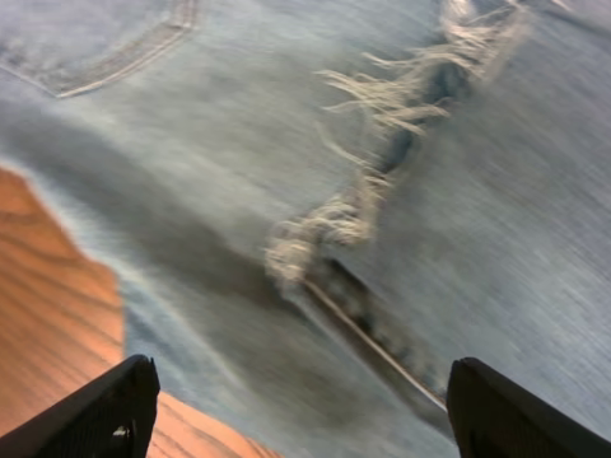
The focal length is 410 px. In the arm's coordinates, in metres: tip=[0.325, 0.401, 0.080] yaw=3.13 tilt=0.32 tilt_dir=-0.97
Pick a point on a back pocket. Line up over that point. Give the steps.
Back pocket: pixel (69, 43)
Going straight down, the gripper lands at: (339, 276)
Error right in the image ≈ -0.124 m
Error up in the image ≈ 0.101 m
Image right, in the arm's axes = (cos(yaw), sin(yaw)) = (cos(3.13), sin(3.13)) = (-1.000, 0.012)
Image up, in the arm's axes = (-sin(yaw), cos(yaw)) = (-0.012, -1.000)
Move = error right × image right + error up × image up = -0.124 × (-1.000, 0.012) + 0.101 × (-0.012, -1.000) = (0.123, -0.102) m
Goal = tip + move = (0.325, 0.401) + (0.123, -0.102) = (0.448, 0.299) m
Distance to move = √(0.123² + (-0.102)²) = 0.160 m
Lined up already (within 0.02 m)? 0.160 ≥ 0.02, so no
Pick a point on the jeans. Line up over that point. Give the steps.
Jeans: pixel (490, 188)
Going straight down, the gripper lands at: (339, 276)
Error right in the image ≈ 0.058 m
Error up in the image ≈ 0.039 m
Image right, in the arm's axes = (cos(yaw), sin(yaw)) = (cos(3.13), sin(3.13)) = (-1.000, 0.012)
Image up, in the arm's axes = (-sin(yaw), cos(yaw)) = (-0.012, -1.000)
Move = error right × image right + error up × image up = 0.058 × (-1.000, 0.012) + 0.039 × (-0.012, -1.000) = (-0.058, -0.038) m
Goal = tip + move = (0.325, 0.401) + (-0.058, -0.038) = (0.267, 0.363) m
Distance to move = √((-0.058)² + (-0.038)²) = 0.069 m
Lined up already (within 0.02 m)? 0.069 ≥ 0.02, so no
